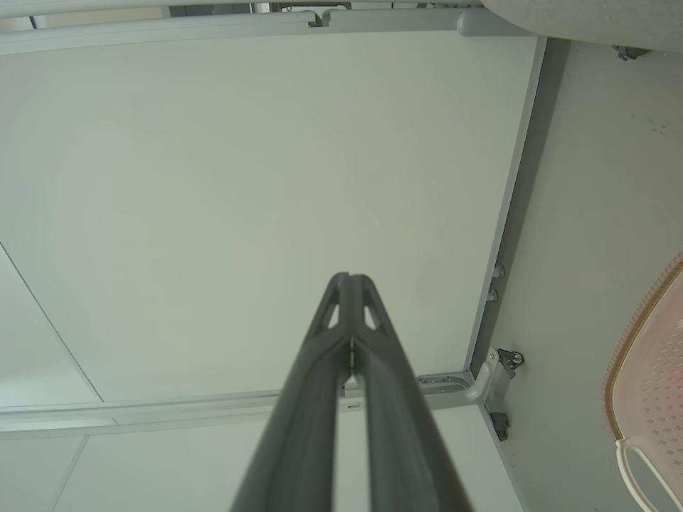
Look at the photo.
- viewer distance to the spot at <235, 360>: 103 centimeters
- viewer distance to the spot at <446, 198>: 80 centimeters
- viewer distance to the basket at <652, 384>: 43 centimeters
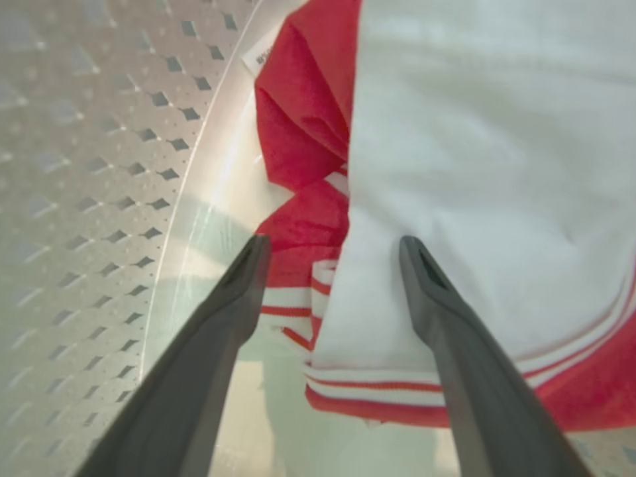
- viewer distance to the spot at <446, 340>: 7 centimeters
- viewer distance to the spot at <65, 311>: 9 centimeters
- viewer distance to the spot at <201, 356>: 7 centimeters
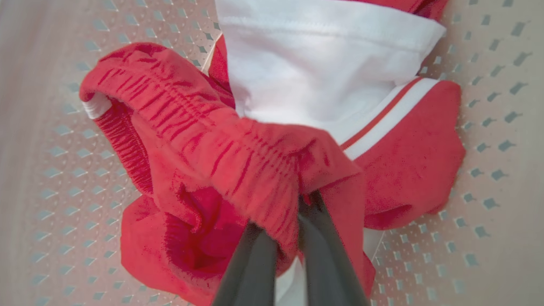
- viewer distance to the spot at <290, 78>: 16 centimeters
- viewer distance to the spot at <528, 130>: 11 centimeters
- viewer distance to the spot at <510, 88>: 12 centimeters
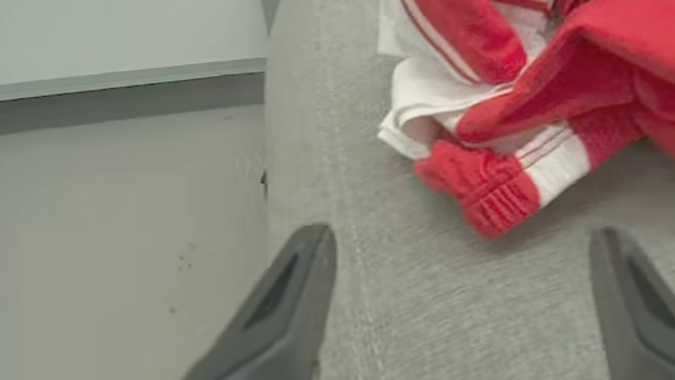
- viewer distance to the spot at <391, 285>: 23 centimeters
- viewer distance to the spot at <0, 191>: 78 centimeters
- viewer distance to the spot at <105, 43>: 78 centimeters
